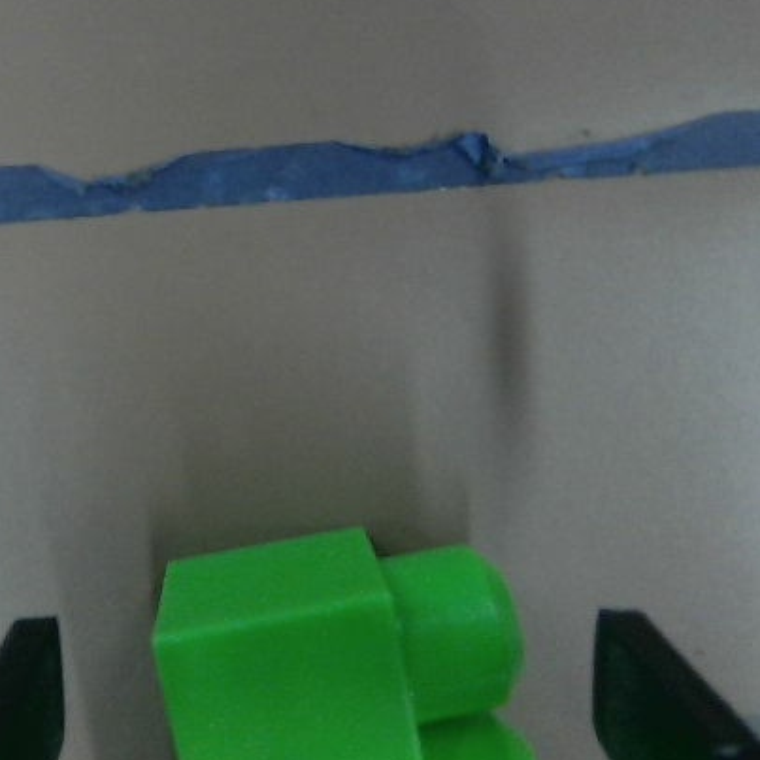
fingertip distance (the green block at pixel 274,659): 28 mm
